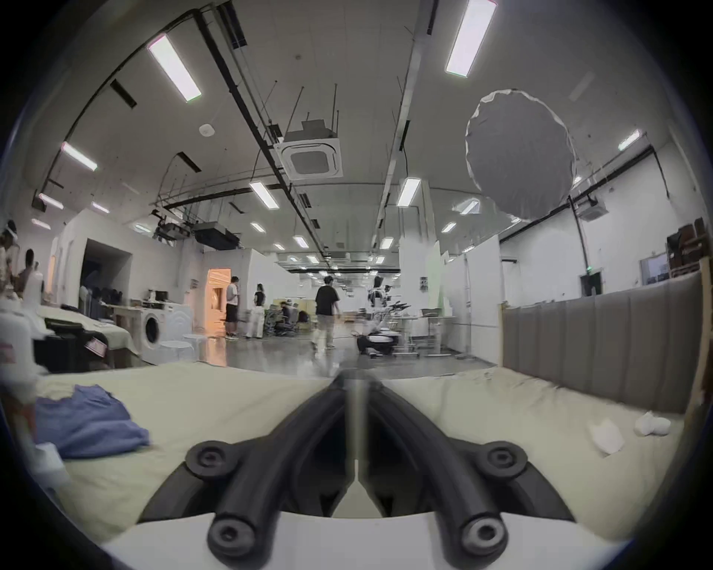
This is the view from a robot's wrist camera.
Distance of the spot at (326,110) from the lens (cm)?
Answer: 383.0 cm
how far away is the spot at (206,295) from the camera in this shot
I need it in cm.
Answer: 672.1 cm
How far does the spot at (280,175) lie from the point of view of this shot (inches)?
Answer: 158.0 in
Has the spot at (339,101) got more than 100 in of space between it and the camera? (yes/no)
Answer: yes
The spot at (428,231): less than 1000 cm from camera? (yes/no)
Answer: yes
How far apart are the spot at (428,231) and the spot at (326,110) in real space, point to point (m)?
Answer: 4.724 m
